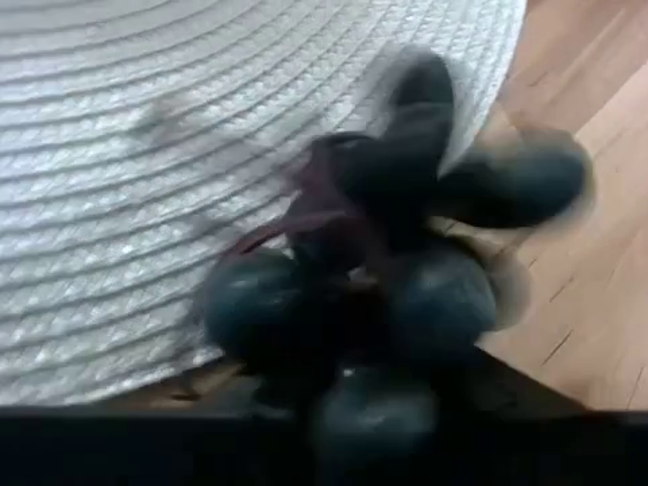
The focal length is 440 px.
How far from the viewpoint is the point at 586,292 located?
0.472 ft

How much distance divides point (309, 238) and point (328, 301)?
0.57 inches

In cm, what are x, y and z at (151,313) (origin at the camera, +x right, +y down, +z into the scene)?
(-3.7, 1.5, 9.4)

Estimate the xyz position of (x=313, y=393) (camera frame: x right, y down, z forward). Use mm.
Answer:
(-2, 26, 76)

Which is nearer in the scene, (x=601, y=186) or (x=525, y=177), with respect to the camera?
(x=525, y=177)

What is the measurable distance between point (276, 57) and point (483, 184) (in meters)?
0.06

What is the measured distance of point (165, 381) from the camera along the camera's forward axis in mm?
93

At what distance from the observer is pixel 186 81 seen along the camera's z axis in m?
0.10

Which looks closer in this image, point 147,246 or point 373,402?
point 373,402

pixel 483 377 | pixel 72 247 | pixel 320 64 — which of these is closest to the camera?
pixel 483 377

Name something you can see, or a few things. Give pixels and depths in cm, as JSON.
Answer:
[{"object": "woven plate", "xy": [93, 161], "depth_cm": 9.4}]

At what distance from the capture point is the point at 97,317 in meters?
0.09

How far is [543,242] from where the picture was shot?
0.461ft

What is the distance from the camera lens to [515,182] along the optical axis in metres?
0.08

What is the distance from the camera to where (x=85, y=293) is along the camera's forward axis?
90 mm

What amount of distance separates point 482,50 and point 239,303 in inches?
4.56

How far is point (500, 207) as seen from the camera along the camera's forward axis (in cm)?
8.3
